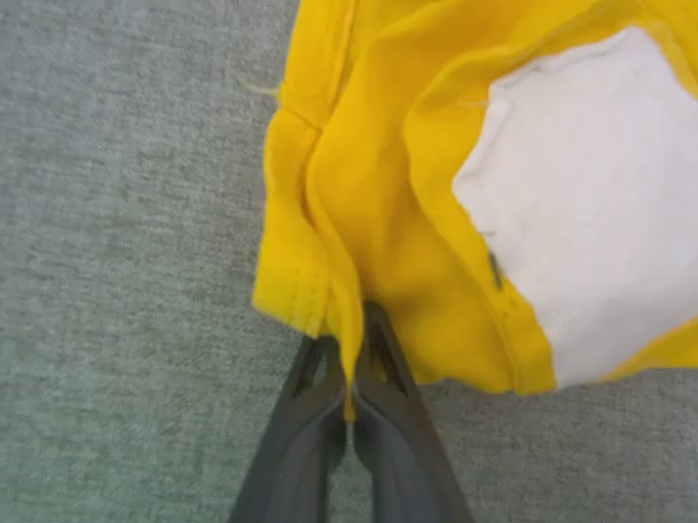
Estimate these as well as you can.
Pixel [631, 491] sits 10.7 centimetres from the camera.
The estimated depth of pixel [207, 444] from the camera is 9.5 centimetres.
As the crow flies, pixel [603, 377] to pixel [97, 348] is 9.4 centimetres.
